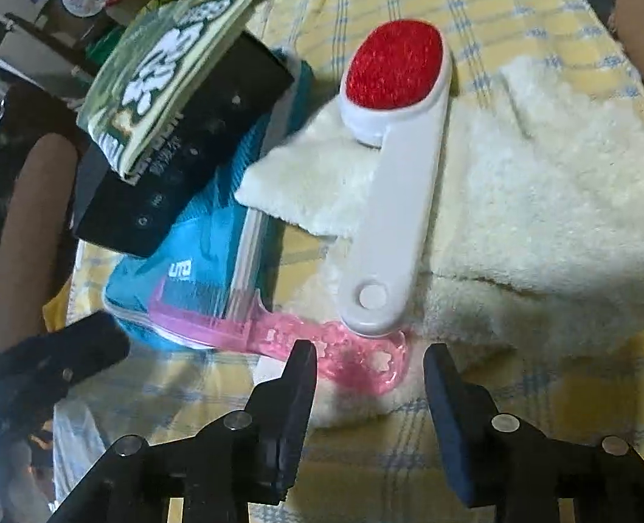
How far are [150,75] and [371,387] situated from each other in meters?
0.189

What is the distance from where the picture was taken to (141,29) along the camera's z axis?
237 mm

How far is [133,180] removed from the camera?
0.224 m

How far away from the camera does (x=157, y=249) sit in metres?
0.278

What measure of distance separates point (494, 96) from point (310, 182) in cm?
11.2

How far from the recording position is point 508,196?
0.116 meters

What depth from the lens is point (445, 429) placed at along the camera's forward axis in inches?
3.19

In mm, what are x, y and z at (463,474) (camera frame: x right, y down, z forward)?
(28, 45, 65)

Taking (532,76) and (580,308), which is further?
(532,76)

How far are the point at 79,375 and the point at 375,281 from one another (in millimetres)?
150

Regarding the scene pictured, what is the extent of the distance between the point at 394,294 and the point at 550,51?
177mm

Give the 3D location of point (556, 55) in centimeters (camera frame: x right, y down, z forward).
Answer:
(13.2, -12.0, 16.1)

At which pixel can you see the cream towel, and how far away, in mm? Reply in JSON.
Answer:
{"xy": [548, 215], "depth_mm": 103}

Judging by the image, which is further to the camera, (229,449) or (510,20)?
(510,20)

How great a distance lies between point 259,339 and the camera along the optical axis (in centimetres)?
17.4

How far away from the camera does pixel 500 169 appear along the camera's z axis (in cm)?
12.1

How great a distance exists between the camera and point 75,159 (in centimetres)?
79.2

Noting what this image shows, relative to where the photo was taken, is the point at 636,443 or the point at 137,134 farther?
the point at 137,134
